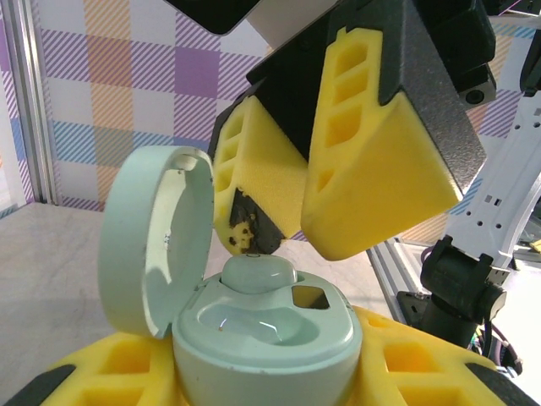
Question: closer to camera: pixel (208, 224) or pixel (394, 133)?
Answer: Pixel (394, 133)

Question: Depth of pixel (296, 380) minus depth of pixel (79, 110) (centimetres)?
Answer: About -65 centimetres

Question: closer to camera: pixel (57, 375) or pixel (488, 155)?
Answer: Pixel (57, 375)

